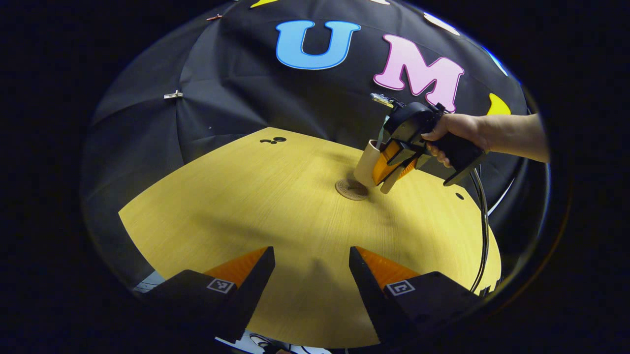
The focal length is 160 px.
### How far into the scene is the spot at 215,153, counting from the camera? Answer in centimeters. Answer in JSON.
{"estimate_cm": 43.2}

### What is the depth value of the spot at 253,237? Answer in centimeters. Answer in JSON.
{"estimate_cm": 22.7}

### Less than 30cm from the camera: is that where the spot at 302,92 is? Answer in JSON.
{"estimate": false}

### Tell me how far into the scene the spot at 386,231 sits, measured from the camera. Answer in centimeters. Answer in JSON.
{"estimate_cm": 28.6}

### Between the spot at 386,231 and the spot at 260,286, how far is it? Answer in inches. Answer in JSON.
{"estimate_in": 10.7}

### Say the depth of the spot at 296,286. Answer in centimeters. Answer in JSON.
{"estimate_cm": 16.6}

